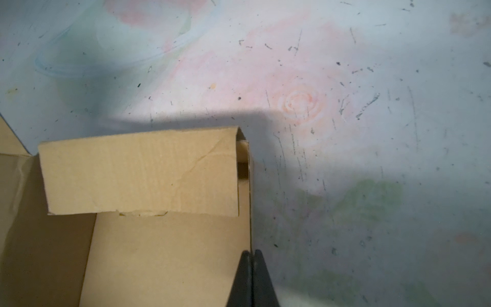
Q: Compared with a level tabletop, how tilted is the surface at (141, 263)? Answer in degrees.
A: Approximately 4 deg.
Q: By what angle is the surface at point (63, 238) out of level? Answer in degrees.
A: Approximately 85 deg.
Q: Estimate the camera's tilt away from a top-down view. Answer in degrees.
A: Approximately 20 deg.
